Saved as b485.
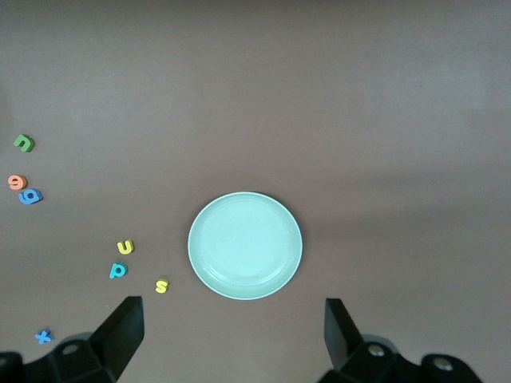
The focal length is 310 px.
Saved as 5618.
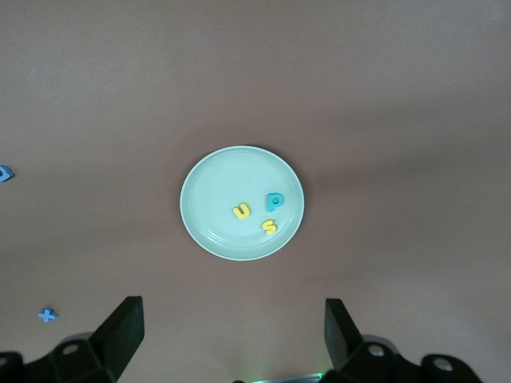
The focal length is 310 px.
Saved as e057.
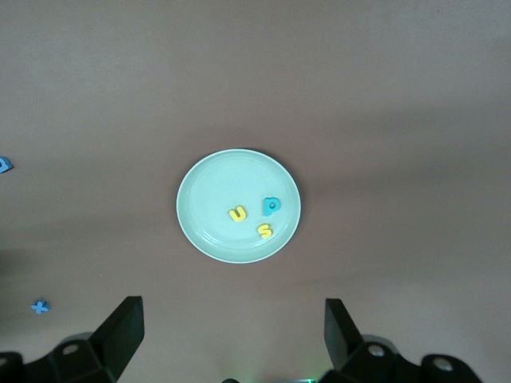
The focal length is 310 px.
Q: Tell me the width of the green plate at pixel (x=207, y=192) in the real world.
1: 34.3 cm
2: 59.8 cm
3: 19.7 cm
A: 3
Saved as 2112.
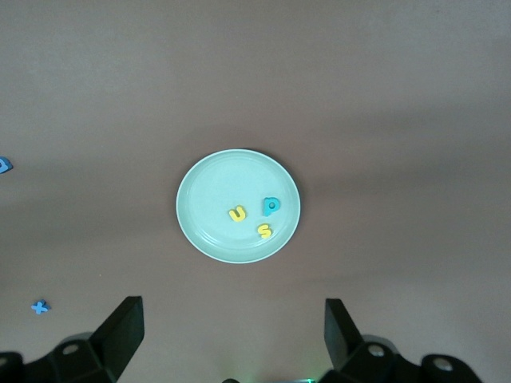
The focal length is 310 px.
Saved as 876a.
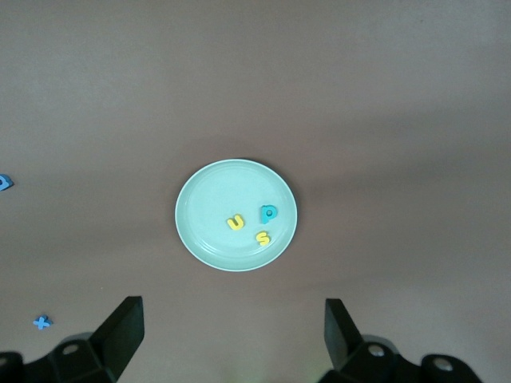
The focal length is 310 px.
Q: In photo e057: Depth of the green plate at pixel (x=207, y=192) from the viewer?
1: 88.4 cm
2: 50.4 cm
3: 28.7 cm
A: 2
